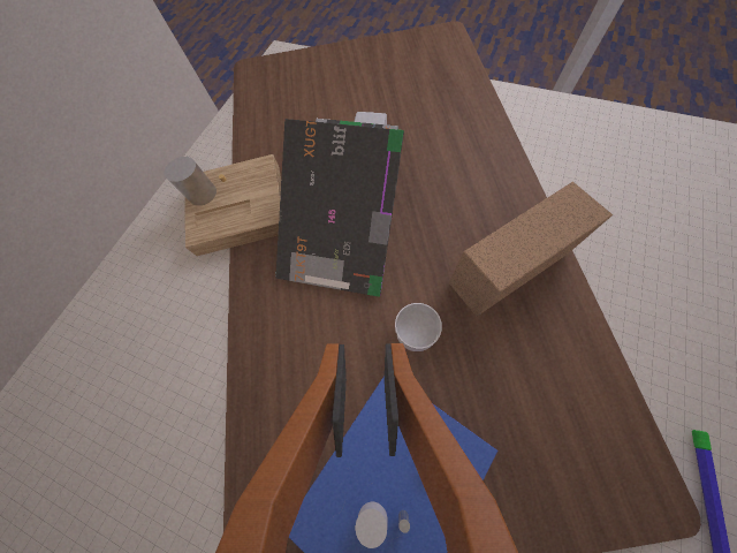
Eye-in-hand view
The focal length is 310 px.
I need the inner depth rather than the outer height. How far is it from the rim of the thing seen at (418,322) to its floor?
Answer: 0.019 metres
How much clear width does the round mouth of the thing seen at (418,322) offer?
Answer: 0.041 metres
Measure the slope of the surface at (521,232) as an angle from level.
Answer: 0 degrees
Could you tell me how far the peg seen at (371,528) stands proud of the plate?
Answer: 0.018 metres
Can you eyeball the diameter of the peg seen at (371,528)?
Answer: 0.023 metres
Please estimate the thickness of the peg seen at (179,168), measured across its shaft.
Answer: 0.034 metres
